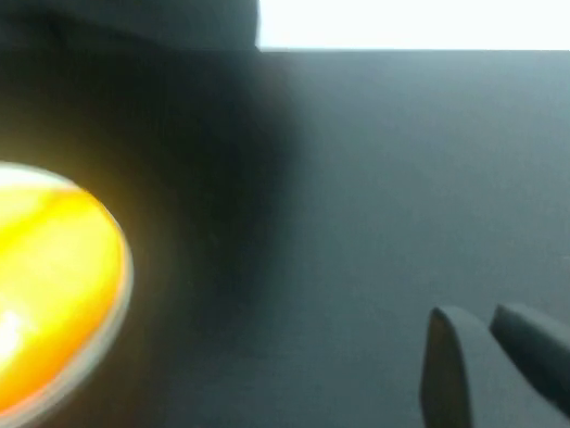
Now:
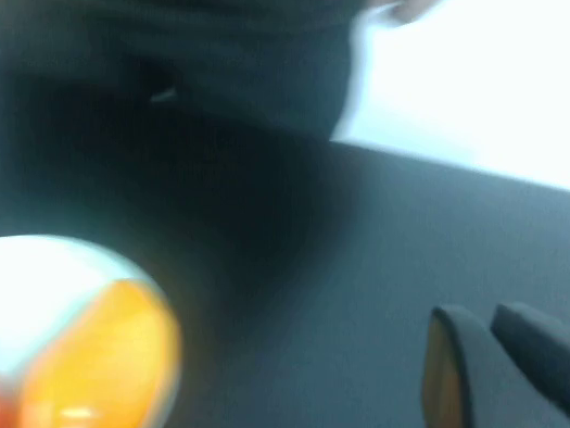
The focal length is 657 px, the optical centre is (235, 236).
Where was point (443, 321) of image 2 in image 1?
on the gripper
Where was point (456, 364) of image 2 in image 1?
on the gripper
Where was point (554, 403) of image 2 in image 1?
on the gripper
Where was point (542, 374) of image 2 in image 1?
on the gripper
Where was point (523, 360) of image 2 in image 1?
on the gripper
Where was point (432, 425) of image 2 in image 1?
on the gripper
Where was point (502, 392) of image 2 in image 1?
on the gripper
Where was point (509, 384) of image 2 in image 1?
on the gripper
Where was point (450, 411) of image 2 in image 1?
on the gripper
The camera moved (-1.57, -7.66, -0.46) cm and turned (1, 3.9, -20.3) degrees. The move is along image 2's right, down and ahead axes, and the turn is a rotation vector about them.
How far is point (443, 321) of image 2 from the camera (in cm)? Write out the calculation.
Match in image 1: it moves with the camera, so can't triangulate
Depth by eye ~ 11.2 cm
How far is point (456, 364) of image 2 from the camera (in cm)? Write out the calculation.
Match in image 1: it moves with the camera, so can't triangulate
Depth by eye ~ 10.1 cm
